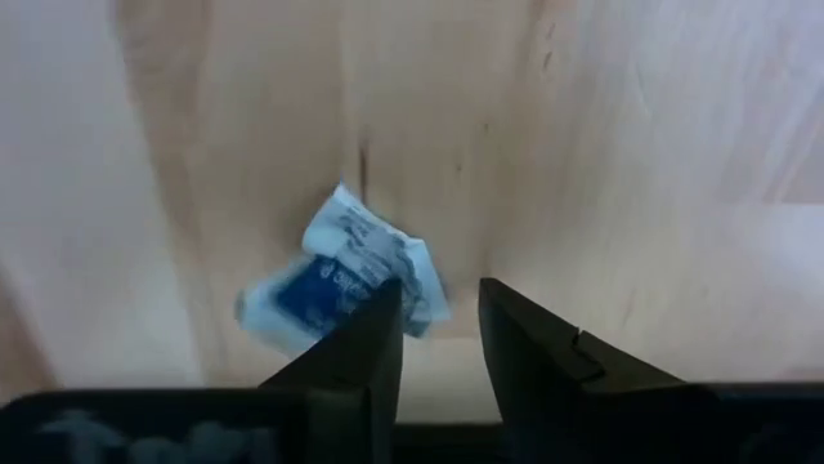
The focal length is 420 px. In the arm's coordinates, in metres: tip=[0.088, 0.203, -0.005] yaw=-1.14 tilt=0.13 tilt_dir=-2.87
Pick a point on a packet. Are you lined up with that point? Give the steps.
Packet: pixel (341, 276)
Spot straight below the gripper: (450, 295)
Error right in the image ≈ -0.028 m
Error up in the image ≈ 0.008 m
Image right, in the arm's axes = (cos(yaw), sin(yaw)) = (cos(-1.14), sin(-1.14)) = (0.418, -0.909)
Image up, in the arm's axes = (-sin(yaw), cos(yaw)) = (0.909, 0.418)
Move = error right × image right + error up × image up = -0.028 × (0.418, -0.909) + 0.008 × (0.909, 0.418) = (-0.004, 0.029) m
Goal = tip + move = (0.088, 0.203) + (-0.004, 0.029) = (0.084, 0.232) m
Length of the move = √((-0.004)² + 0.029²) = 0.029 m
Lined up (within 0.02 m)? 0.029 ≥ 0.02, so no
